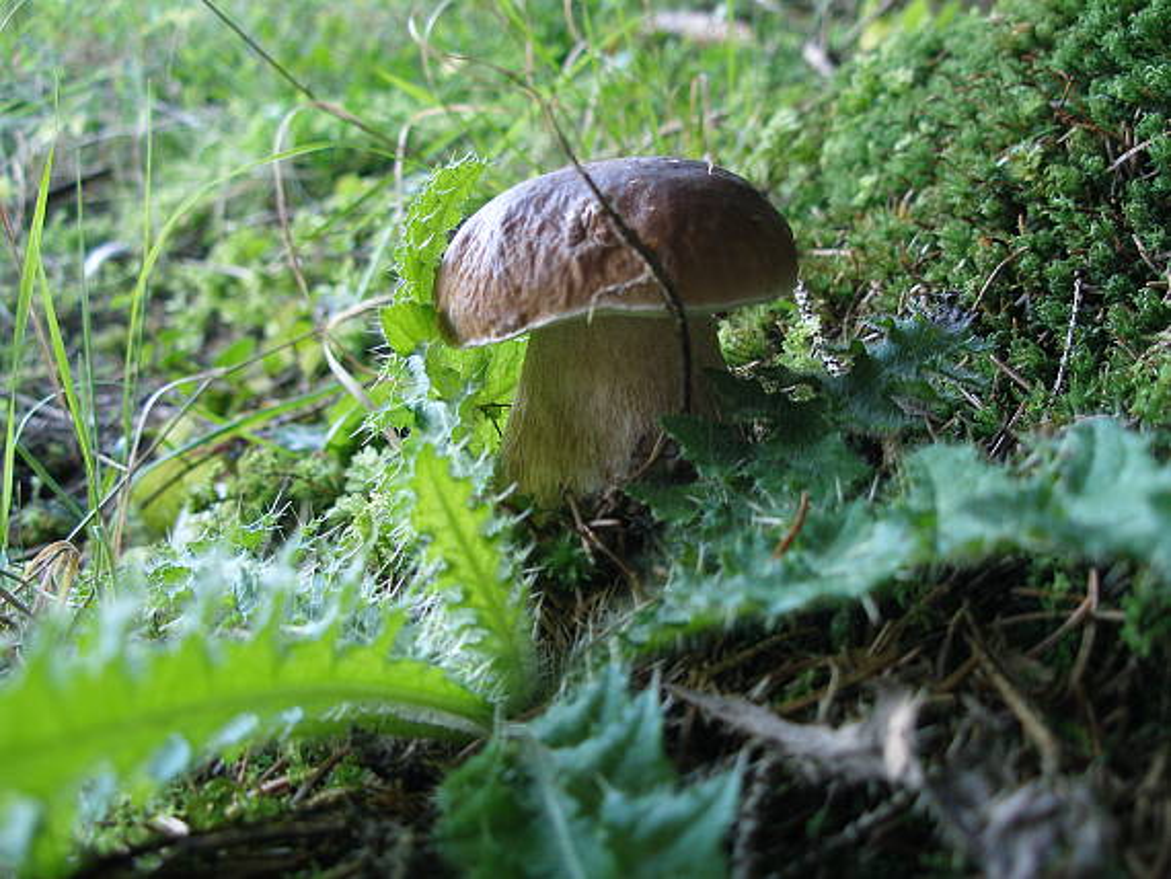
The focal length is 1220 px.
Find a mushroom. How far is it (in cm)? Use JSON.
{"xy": [609, 304], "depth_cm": 30.5}
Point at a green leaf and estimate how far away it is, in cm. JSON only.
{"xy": [475, 582], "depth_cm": 27.8}
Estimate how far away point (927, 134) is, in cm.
45.7
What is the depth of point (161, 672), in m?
0.214
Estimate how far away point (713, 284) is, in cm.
30.8
